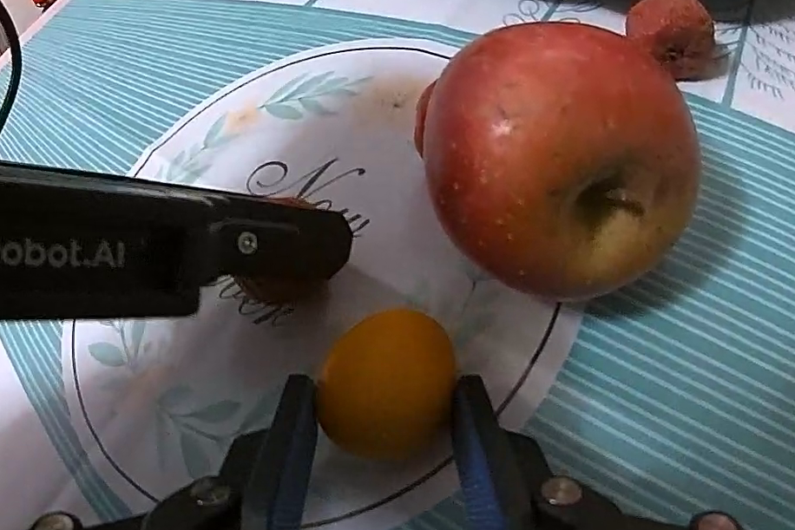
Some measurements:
Operator: What's the orange near <388, 376>'s width? (Unit: millimeters) Just the number.
Robot: 29
Operator: The apple near <556, 141> is how far from the orange near <388, 376>? (Unit: millimeters) Just the number.
Robot: 58
